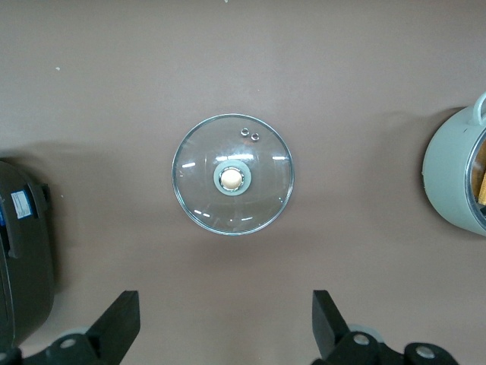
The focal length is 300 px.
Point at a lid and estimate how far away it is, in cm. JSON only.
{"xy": [233, 166], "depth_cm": 55.7}
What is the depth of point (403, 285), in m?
0.616
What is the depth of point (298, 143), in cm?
57.2
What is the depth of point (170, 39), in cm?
54.3
